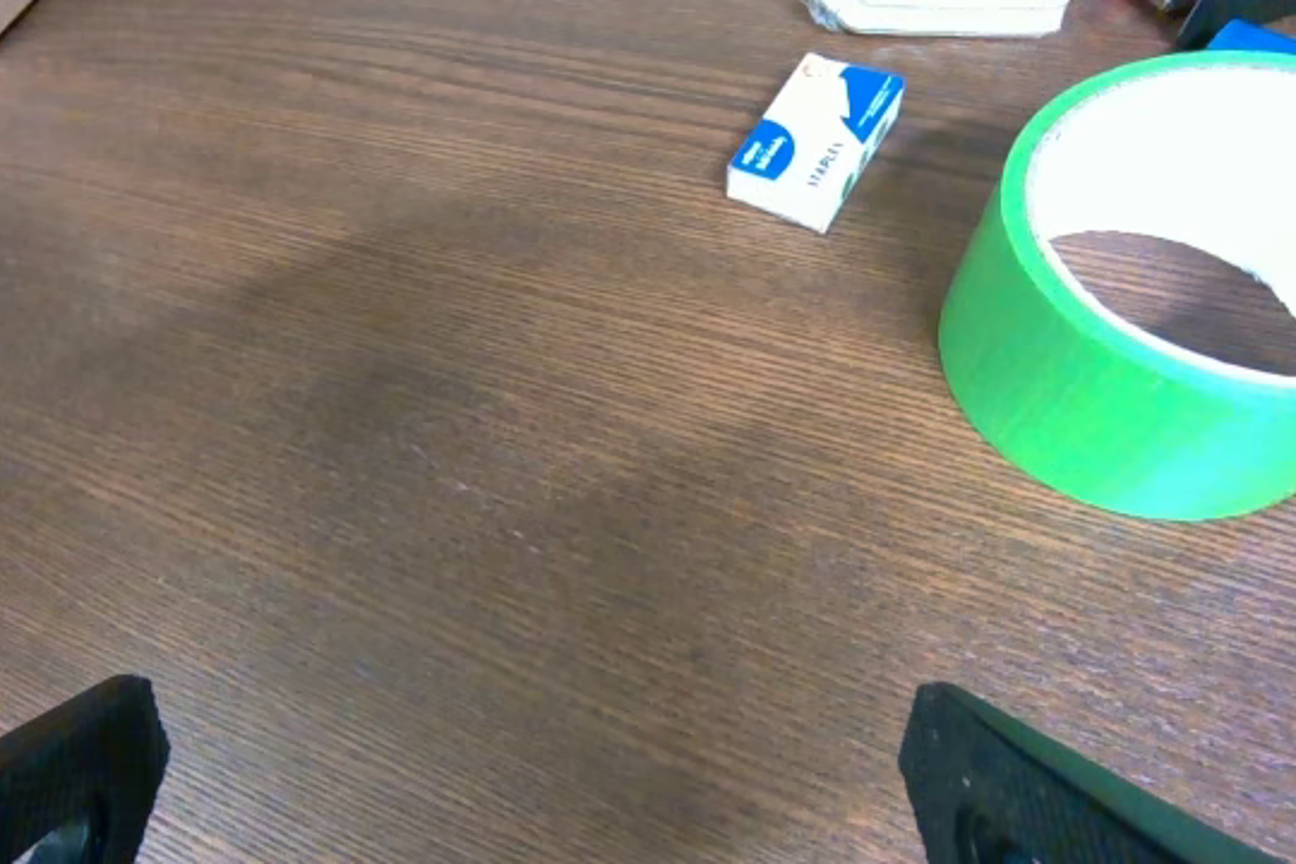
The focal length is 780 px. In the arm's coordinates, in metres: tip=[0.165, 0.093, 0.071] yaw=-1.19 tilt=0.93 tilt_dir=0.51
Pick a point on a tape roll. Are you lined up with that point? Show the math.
Tape roll: at (1158, 430)
Spot straight below the gripper: (604, 772)
Gap right in the image: about 0.113 m
Gap up in the image: about 0.057 m
Image right, in the arm's axes = (cos(yaw), sin(yaw)) = (cos(-1.19), sin(-1.19)) = (0.372, -0.928)
Image up, in the arm's axes = (-sin(yaw), cos(yaw)) = (0.928, 0.372)
Move = gap right * image right + gap up * image up = 0.113 * (0.372, -0.928) + 0.057 * (0.928, 0.372) = (0.095, -0.084) m
Target = tip + move = (0.165, 0.093) + (0.095, -0.084) = (0.260, 0.009) m
Distance to move = sqrt(0.095^2 + (-0.084)^2) = 0.127 m
Lined up (within 0.02 m)? 0.127 >= 0.02, so no
